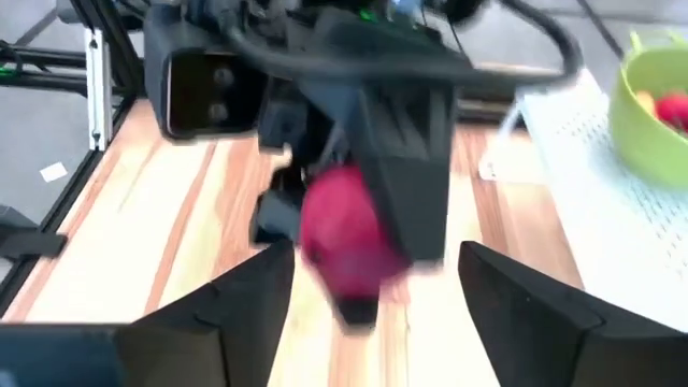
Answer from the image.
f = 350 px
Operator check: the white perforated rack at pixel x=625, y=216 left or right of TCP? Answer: Right
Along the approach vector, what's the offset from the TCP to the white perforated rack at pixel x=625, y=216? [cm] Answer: ~16.4 cm
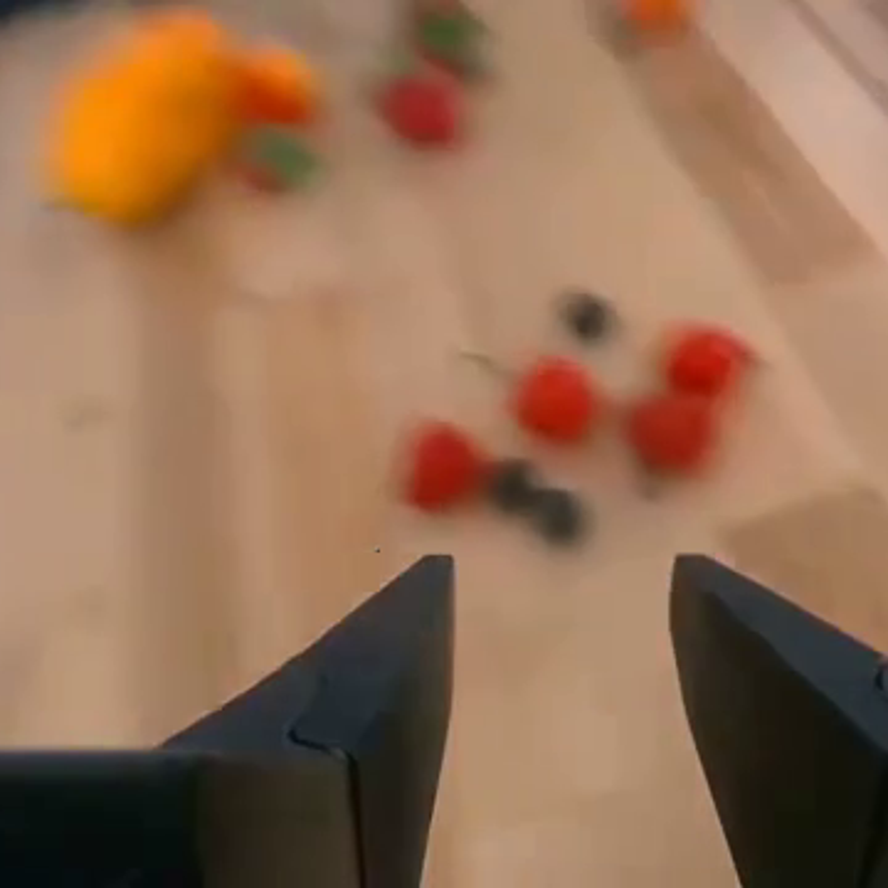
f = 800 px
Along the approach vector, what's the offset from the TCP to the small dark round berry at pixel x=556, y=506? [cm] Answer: ~10.9 cm
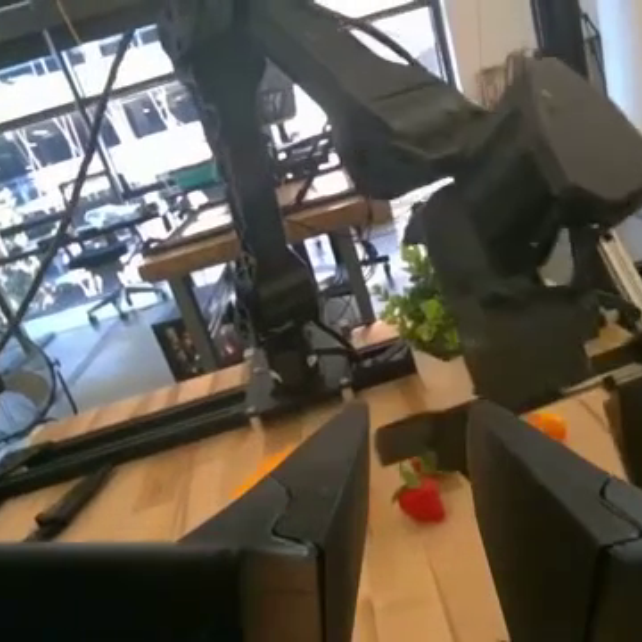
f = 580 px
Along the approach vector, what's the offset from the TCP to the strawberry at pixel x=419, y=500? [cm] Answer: ~26.2 cm
